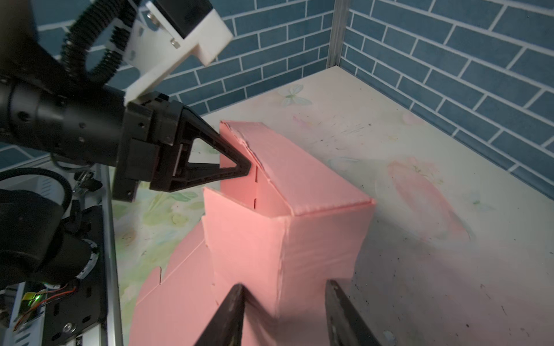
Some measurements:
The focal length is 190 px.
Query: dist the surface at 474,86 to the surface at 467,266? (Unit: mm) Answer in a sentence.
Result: Measured point to point, the surface at 474,86 and the surface at 467,266 are 354mm apart.
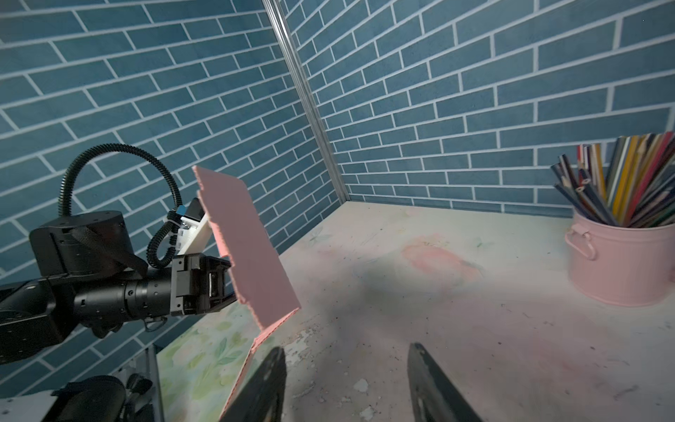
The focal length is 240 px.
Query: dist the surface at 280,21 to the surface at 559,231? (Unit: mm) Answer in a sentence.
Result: Measured point to point, the surface at 280,21 and the surface at 559,231 are 890mm apart.
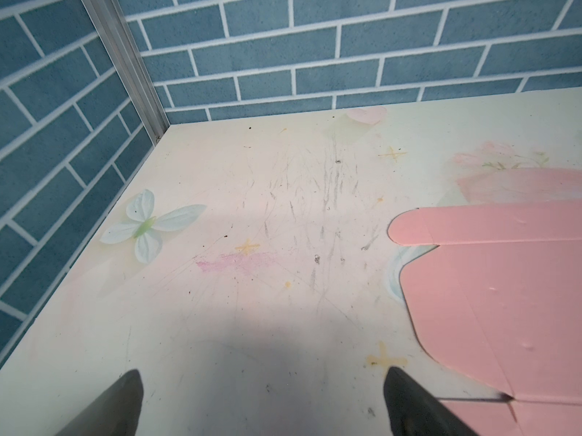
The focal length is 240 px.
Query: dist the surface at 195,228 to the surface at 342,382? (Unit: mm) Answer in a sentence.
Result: Measured point to point, the surface at 195,228 and the surface at 342,382 are 187mm apart.
